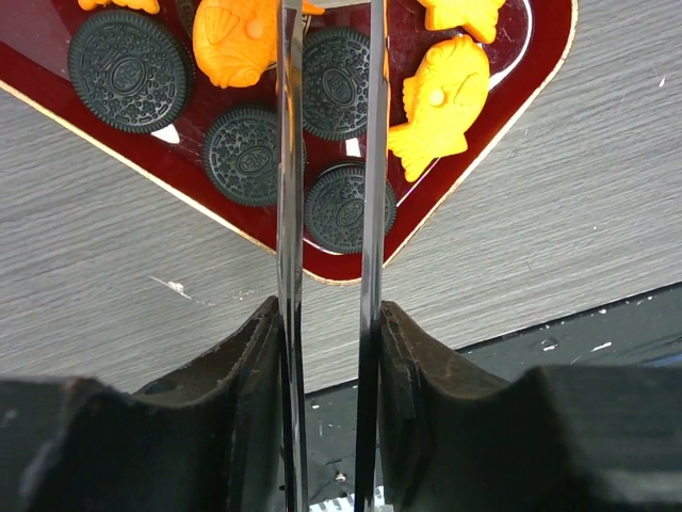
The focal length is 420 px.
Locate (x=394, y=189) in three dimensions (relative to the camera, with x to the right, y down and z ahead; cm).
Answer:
(2.6, -3.3, 20.3)

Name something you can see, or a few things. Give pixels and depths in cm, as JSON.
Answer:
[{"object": "dark red tray", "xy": [352, 270], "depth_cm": 21.5}, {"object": "black round pastry", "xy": [351, 206], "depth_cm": 20.1}]

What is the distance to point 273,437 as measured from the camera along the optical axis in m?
0.113

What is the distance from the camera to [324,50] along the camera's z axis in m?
0.169

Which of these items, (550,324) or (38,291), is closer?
(38,291)

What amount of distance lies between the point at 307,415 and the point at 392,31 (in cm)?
23.1

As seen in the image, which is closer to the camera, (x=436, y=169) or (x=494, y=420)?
(x=494, y=420)

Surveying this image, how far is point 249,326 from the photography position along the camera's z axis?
0.363ft

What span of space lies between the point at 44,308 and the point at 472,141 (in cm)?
23.9

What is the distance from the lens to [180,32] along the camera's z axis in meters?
0.171

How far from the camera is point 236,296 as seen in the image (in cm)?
23.5

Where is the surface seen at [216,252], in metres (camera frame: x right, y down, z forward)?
(-0.066, -0.003, 0.222)

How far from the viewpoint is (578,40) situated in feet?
0.634

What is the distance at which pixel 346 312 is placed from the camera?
0.247 metres

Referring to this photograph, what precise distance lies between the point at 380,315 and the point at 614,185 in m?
0.183

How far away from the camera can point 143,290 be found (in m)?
0.227

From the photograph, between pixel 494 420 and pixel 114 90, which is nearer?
pixel 494 420

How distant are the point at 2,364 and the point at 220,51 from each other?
0.218m
